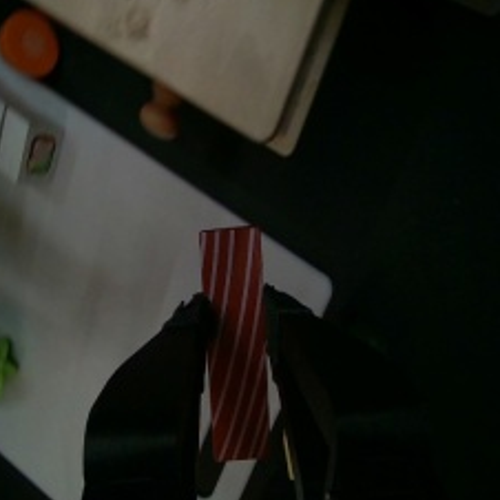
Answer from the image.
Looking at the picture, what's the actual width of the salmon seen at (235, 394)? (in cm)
1.9 cm

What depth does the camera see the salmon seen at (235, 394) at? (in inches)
5.2 in

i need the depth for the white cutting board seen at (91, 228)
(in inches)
10.7 in

